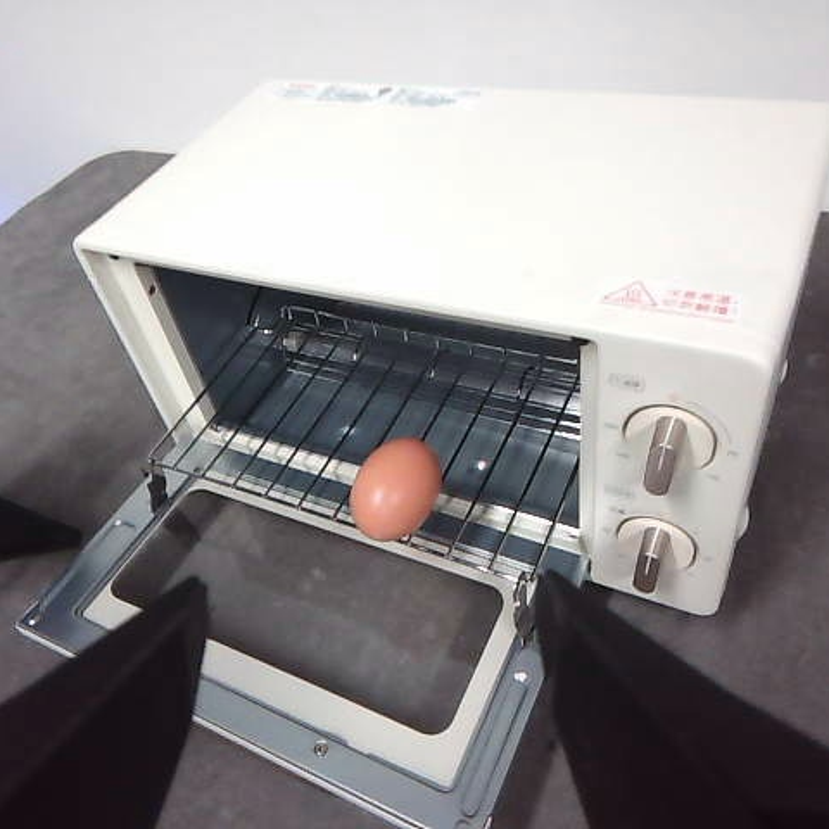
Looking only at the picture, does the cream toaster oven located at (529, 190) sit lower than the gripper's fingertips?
No.
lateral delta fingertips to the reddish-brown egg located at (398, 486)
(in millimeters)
Best guess: 15 mm right.
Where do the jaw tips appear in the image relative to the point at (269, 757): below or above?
The jaw tips appear above the point at (269, 757) in the image.
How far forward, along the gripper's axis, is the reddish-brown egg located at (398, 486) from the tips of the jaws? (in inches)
Estimated 10 in.
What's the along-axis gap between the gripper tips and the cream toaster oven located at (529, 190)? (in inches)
12 in along the approach axis.
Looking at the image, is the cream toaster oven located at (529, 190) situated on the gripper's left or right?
Pretty sure it's right.
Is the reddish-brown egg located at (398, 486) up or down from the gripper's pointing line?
For pointing at the reddish-brown egg located at (398, 486), the required vertical shift in gripper coordinates is down.
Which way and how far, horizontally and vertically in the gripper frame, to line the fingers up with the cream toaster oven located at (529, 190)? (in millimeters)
Move the gripper 79 mm right and 34 mm up.
